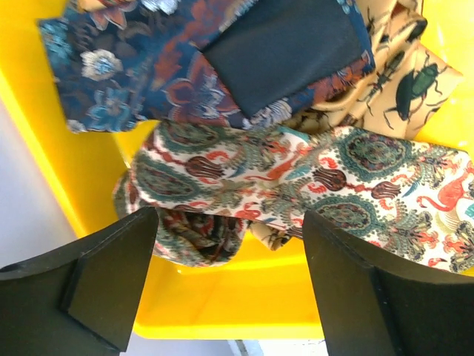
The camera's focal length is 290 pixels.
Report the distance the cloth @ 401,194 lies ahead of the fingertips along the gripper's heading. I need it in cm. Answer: 1.3 centimeters.
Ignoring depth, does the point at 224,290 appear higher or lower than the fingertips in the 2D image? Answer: Lower.
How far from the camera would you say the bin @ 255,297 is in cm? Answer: 20.0 centimeters.
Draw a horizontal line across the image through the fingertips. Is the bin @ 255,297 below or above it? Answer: Below.
